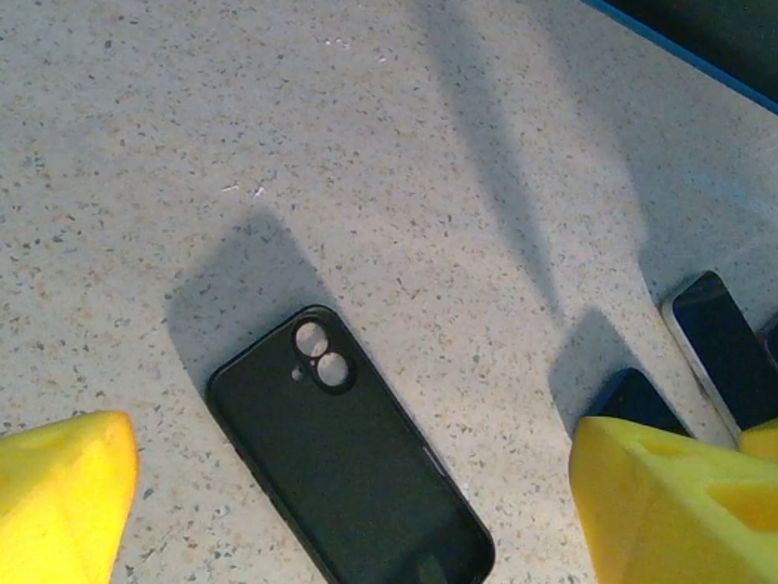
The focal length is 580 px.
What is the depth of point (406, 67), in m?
0.382
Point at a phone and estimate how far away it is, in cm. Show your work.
Location: (303, 405)
Opposite edges: (286, 519), (416, 430)
Size in the image = √((416 - 286)² + (519 - 430)²) = 158 px
Real size ≈ 7.6 cm
Depth = focal length × real size / size in the image = 580 × 7.6 / 158 = 27.9 cm
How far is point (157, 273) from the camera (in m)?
0.264
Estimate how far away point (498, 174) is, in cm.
38.0
